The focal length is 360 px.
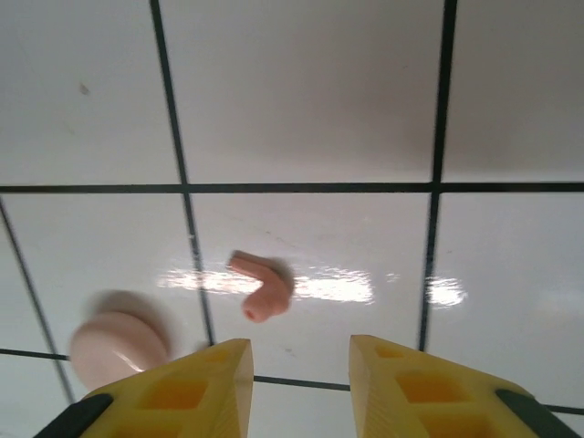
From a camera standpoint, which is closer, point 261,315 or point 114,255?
point 261,315

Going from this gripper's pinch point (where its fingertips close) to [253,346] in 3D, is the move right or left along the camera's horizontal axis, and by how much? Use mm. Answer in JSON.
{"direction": "left", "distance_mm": 21}

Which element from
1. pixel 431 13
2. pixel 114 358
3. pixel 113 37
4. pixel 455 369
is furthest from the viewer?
pixel 114 358

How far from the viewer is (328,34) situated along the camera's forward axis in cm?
12.0

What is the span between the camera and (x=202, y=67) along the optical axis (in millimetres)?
132

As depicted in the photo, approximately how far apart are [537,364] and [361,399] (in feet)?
0.379

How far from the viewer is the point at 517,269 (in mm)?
137

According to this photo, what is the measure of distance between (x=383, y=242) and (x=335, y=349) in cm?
5.8

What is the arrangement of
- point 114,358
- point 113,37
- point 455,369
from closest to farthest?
1. point 455,369
2. point 113,37
3. point 114,358

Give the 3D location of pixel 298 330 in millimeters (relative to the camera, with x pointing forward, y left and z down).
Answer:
(167, -3, 50)

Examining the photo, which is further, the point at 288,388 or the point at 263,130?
the point at 288,388

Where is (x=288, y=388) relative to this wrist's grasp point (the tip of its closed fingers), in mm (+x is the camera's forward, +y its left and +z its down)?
(88, 4, 49)

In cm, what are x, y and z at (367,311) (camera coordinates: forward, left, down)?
(15.6, -3.3, 3.8)

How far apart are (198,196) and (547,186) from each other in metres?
0.131

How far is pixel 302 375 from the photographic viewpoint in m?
0.176

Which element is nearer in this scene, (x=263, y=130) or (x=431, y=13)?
(x=431, y=13)

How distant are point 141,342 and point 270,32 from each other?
146 mm

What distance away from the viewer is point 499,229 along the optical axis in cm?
13.2

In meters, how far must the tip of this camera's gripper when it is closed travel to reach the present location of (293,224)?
0.064

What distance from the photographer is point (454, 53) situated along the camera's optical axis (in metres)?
0.115

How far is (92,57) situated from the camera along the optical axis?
13.8cm

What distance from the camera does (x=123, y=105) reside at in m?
0.143

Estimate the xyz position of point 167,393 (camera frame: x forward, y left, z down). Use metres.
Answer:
(0.070, 0.024, 0.034)

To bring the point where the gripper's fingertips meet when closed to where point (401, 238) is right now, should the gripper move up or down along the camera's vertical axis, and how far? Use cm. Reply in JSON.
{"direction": "up", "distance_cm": 2.8}

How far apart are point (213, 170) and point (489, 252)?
112 mm

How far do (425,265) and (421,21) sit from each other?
0.287ft

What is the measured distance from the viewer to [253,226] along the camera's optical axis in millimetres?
151
